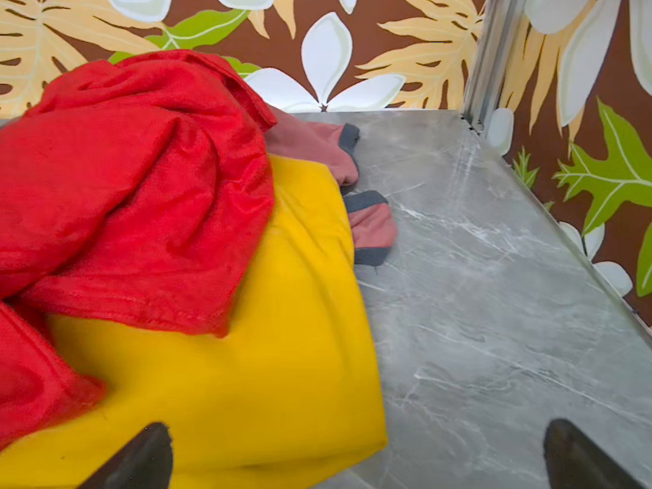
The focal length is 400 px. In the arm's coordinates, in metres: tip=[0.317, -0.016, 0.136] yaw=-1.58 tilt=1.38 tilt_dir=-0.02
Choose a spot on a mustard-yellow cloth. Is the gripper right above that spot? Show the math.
Mustard-yellow cloth: at (267, 401)
Where the gripper would land: below the image
Error right in the image: about -0.037 m
Error up in the image: about 0.062 m
Image right, in the arm's axes = (cos(yaw), sin(yaw)) = (cos(-1.58), sin(-1.58)) = (-0.009, -1.000)
Image up, in the arm's axes = (-sin(yaw), cos(yaw)) = (1.000, -0.009)
Move = error right * image right + error up * image up = -0.037 * (-0.009, -1.000) + 0.062 * (1.000, -0.009) = (0.062, 0.036) m
New position = tip + move = (0.317, -0.016) + (0.062, 0.036) = (0.379, 0.020) m
Length of the move = sqrt(0.062^2 + 0.036^2) = 0.072 m
Lined up (within 0.02 m)? 0.072 >= 0.02, so no
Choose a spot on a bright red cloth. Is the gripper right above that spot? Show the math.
Bright red cloth: at (102, 212)
Where the gripper would land: below the image
Error right in the image: about -0.127 m
Error up in the image: about 0.122 m
Image right, in the arm's axes = (cos(yaw), sin(yaw)) = (cos(-1.58), sin(-1.58)) = (-0.009, -1.000)
Image up, in the arm's axes = (-sin(yaw), cos(yaw)) = (1.000, -0.009)
Move = error right * image right + error up * image up = -0.127 * (-0.009, -1.000) + 0.122 * (1.000, -0.009) = (0.123, 0.126) m
New position = tip + move = (0.317, -0.016) + (0.123, 0.126) = (0.440, 0.110) m
Length of the move = sqrt(0.123^2 + 0.126^2) = 0.176 m
Lined up (within 0.02 m)? 0.176 >= 0.02, so no
